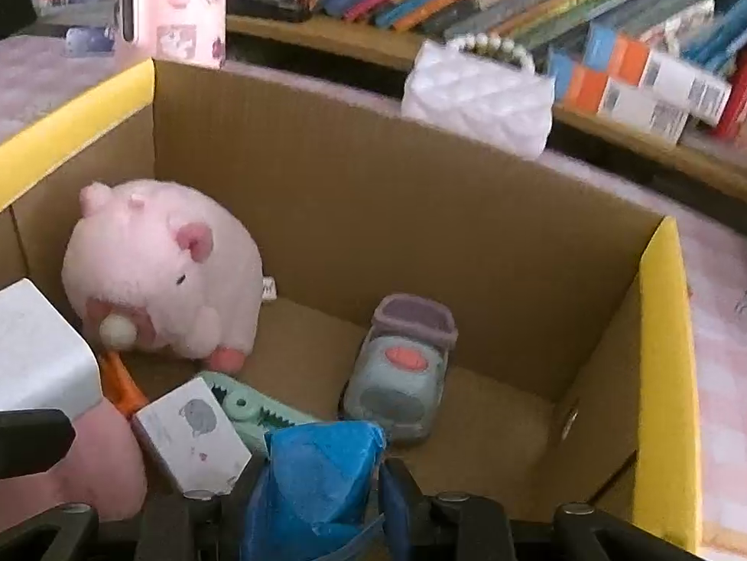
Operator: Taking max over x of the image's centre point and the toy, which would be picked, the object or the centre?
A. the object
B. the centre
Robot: B. the centre
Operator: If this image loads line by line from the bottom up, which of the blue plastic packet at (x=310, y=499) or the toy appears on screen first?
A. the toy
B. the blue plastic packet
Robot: B. the blue plastic packet
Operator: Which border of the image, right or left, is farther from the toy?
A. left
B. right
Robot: B. right
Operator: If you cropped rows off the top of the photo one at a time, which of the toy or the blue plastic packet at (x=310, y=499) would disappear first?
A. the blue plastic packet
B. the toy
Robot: B. the toy
